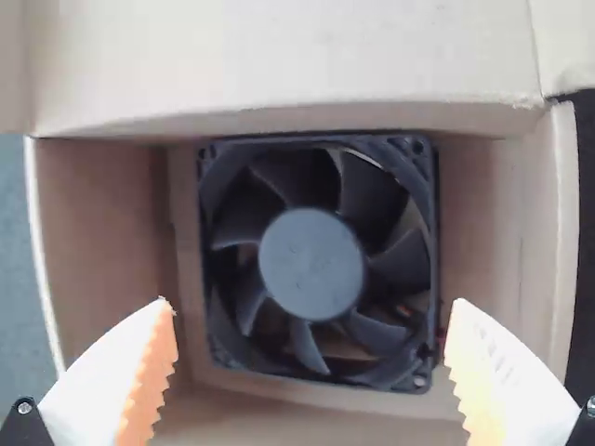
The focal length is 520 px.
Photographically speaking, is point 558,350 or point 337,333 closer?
point 558,350

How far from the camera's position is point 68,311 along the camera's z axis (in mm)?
176

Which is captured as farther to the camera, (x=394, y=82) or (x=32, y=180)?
(x=32, y=180)

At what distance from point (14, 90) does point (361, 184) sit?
0.432 ft

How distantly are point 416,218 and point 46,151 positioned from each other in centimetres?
14.0

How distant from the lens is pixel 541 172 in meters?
0.13

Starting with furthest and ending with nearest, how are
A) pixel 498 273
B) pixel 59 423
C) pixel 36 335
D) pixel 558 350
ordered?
pixel 36 335 > pixel 498 273 > pixel 558 350 > pixel 59 423

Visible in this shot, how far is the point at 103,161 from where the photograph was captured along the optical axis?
195 mm

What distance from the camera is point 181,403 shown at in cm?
22.9

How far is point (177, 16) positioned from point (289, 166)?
8.3 centimetres

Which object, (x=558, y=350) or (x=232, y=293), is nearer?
(x=558, y=350)

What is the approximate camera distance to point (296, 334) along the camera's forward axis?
20.0 cm

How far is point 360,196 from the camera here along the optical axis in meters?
0.19

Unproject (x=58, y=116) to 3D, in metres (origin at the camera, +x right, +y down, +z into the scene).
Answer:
(-0.081, -0.039, 0.147)

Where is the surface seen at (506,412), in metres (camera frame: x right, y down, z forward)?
(0.043, 0.038, 0.094)

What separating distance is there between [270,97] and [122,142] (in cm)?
10.3

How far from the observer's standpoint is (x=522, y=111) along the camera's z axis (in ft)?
0.37

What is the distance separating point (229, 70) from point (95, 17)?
0.05 meters

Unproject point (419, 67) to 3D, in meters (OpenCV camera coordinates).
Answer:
(0.026, -0.038, 0.108)

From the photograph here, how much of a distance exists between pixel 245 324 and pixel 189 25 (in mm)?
125

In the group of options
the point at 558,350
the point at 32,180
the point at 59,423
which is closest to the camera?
the point at 59,423

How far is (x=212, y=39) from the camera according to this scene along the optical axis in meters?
0.12

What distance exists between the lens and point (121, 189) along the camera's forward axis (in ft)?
0.68
